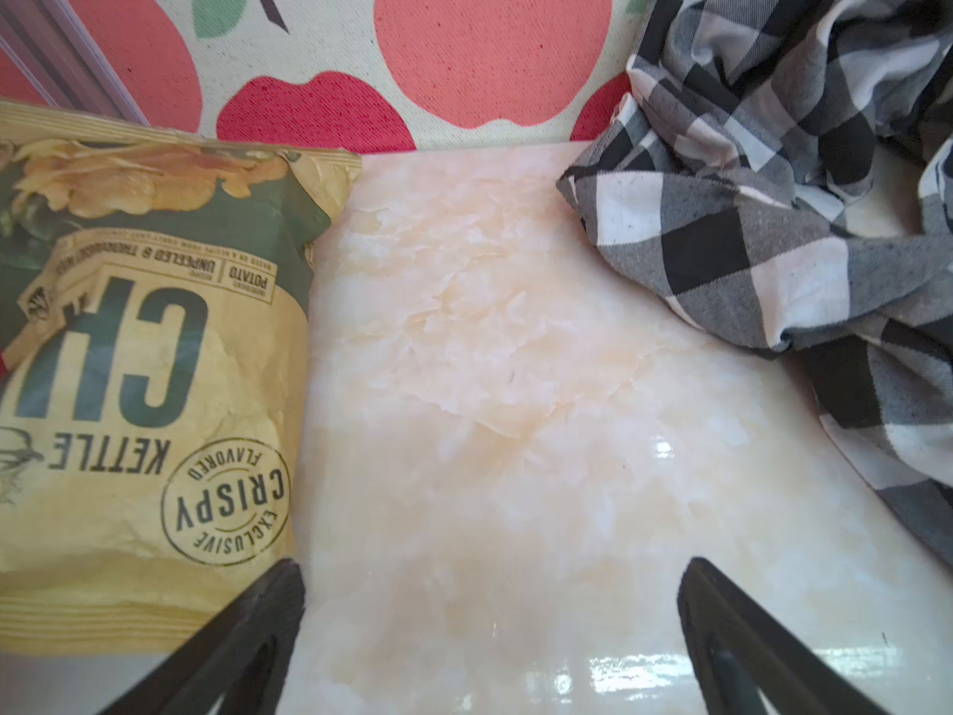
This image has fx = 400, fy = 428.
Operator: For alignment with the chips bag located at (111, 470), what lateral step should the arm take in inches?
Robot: Looks like 5.5 inches to the left.
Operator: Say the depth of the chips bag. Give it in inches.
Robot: 5.7 inches, roughly.
